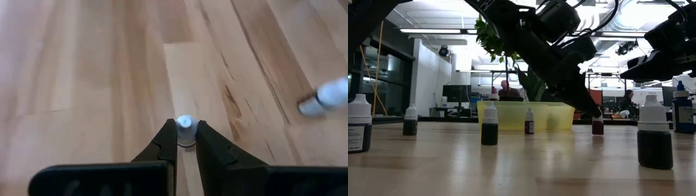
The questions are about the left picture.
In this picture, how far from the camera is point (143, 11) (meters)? About 0.195 meters
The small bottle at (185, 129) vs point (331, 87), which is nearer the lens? The small bottle at (185, 129)
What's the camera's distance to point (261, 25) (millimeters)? About 193 millimeters
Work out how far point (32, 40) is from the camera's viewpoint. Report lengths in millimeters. About 174 millimeters
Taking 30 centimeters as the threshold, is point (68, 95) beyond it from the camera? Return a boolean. False
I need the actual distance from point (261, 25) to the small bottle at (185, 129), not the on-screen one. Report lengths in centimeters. About 16.3 centimeters
